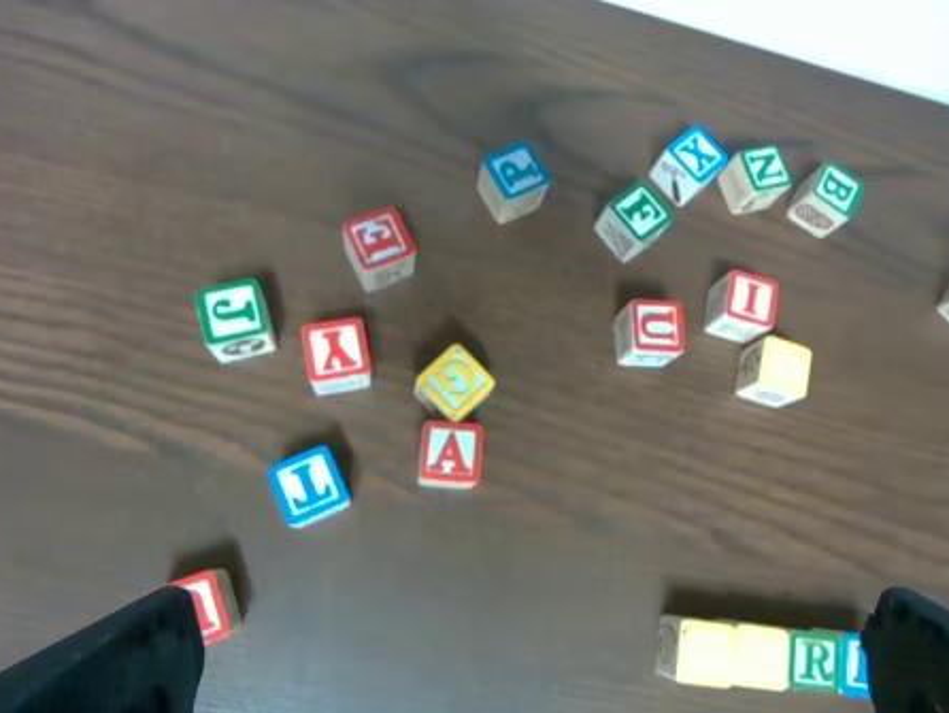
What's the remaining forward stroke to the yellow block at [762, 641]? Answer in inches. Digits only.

7.5

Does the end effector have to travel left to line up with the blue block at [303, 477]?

Yep.

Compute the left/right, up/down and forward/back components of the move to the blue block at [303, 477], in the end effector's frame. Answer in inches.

4.2 to the left / 4.4 down / 8.1 forward

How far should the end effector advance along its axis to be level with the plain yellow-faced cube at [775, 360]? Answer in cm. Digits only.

29.1

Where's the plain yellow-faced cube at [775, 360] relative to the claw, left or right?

right

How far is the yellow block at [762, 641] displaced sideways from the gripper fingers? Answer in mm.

121 to the right

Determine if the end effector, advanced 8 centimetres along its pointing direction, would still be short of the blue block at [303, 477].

Yep.

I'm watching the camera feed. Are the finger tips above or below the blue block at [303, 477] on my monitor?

Below.

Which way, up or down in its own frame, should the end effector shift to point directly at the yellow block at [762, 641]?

down

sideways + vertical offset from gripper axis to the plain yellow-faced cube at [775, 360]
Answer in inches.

5.6 to the right / 3.5 down

